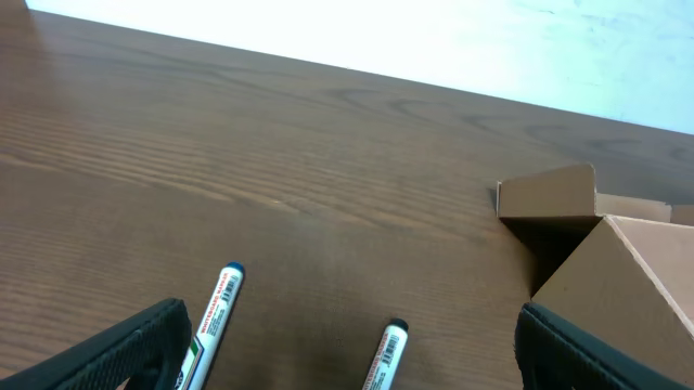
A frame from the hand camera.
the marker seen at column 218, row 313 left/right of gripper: Left.
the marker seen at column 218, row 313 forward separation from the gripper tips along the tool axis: 9.8 centimetres.
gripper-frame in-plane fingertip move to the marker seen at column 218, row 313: 8.4 centimetres left, then 9.5 centimetres down.
